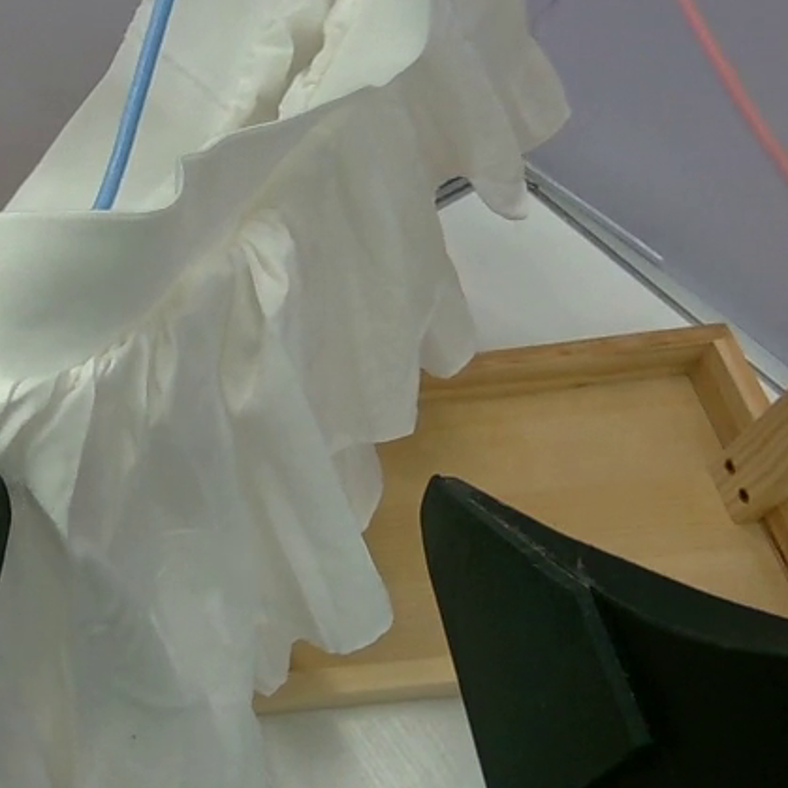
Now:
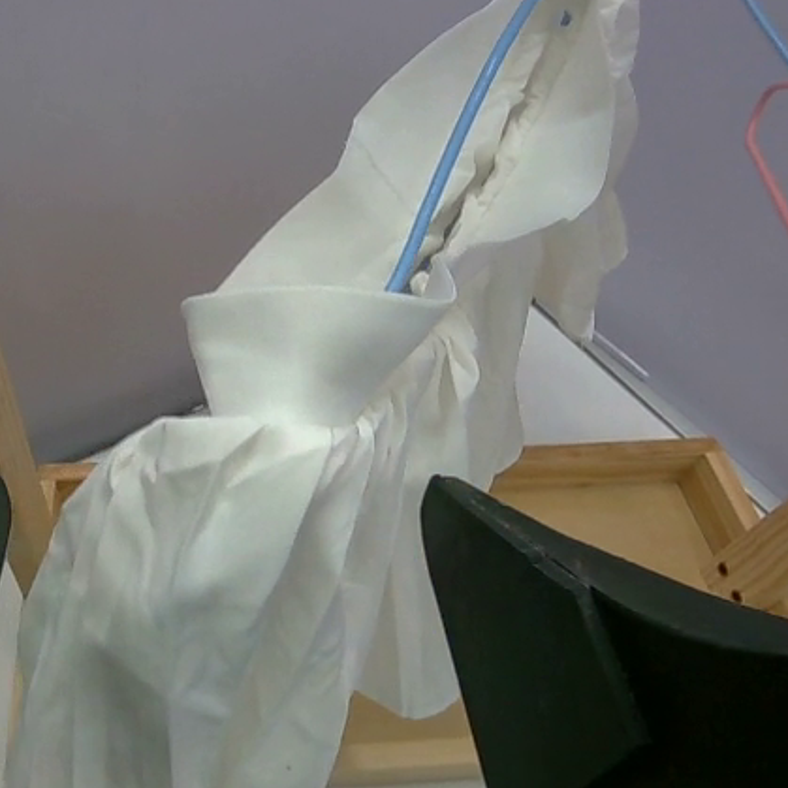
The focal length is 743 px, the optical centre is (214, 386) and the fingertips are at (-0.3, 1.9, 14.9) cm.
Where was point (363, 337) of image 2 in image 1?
[49, 267]
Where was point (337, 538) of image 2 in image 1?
[55, 500]
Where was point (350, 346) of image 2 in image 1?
[36, 280]
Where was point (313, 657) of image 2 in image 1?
[94, 627]
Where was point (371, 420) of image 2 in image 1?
[104, 359]
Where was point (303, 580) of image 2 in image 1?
[41, 548]
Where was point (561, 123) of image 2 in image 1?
out of view
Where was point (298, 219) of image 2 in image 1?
[77, 130]
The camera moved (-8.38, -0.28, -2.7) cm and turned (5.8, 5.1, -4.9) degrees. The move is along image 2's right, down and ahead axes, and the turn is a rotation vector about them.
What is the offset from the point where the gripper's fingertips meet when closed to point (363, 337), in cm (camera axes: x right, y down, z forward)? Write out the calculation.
Match in image 1: (49, 267)
Lens distortion: small
Corrected for the turn = (49, 267) rotated by (-5.8, -5.1, 4.9) degrees = (-12, 325)
Parallax in x = -12 - 363 = -375 px
Pixels from centre = -12 - 214 = -226 px
Depth = (focal length * move right - pixels from centre * move ahead) / parallax = (743 * (-8.38) - (-226) * (-2.7)) / (-375) = (-6226.34 - 610.2) / (-375) = -6836.54 / (-375) = 18.2 cm
Right of the camera = (x - centre x) * depth / focal length = (363 - 214) * 18.2 / 743 = 3.6 cm
Down from the camera = (y - centre y) * depth / focal length = (337 - 386) * 18.2 / 743 = -1.2 cm
Offset = (right, down, depth) - fingertips = (3.6, -1.2, 18.2) - (-0.3, 1.9, 14.9) = (3.9, -3.1, 3.3) cm
Would closing now pinch that exact spot? no
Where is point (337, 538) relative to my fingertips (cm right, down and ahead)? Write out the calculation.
Match in image 1: (55, 500)
Lens distortion: small
Corrected for the turn = (55, 500) rotated by (-5.8, -5.1, 4.9) degrees = (-33, 565)
Parallax in x = -33 - 337 = -370 px
Pixels from centre = -33 - 214 = -247 px
Depth = (focal length * move right - pixels from centre * move ahead) / parallax = (743 * (-8.38) - (-247) * (-2.7)) / (-370) = (-6226.34 - 666.9) / (-370) = -6893.24 / (-370) = 18.6 cm
Right of the camera = (x - centre x) * depth / focal length = (337 - 214) * 18.6 / 743 = 3.1 cm
Down from the camera = (y - centre y) * depth / focal length = (538 - 386) * 18.6 / 743 = 3.8 cm
Offset = (right, down, depth) - fingertips = (3.1, 3.8, 18.6) - (-0.3, 1.9, 14.9) = (3.4, 1.9, 3.7) cm
Would closing now pinch that exact spot? no
